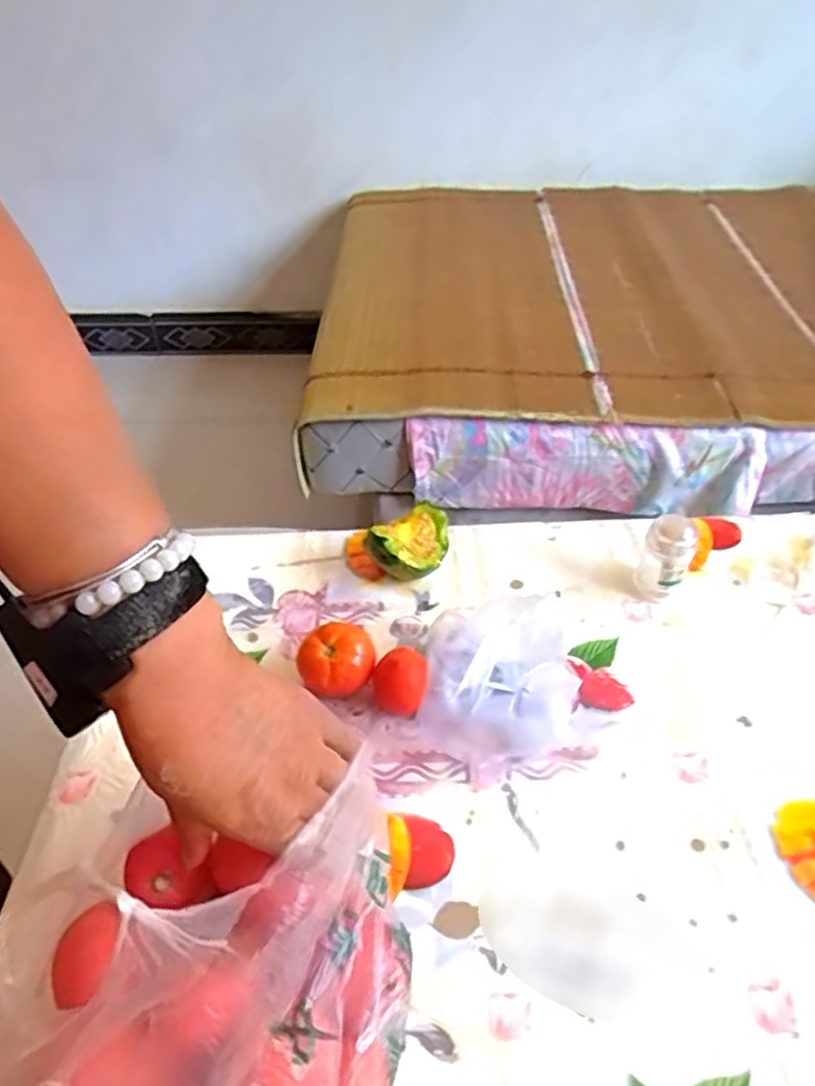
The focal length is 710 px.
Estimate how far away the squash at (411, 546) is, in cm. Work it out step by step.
Edges: (370, 557), (448, 520)
True span ≈ 7.8 cm
Span in the image = √((448 - 370)² + (557 - 520)²) = 86 px
Distance from the camera = focal length · true span / span in the image = 710 · 7.8 / 86 = 64.4 cm
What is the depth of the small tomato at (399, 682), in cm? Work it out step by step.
Edges: (402, 646), (403, 717)
True span ≈ 5.5 cm
Span in the image = √((403 - 402)² + (717 - 646)²) = 71 px
Distance from the camera = focal length · true span / span in the image = 710 · 5.5 / 71 = 55.0 cm
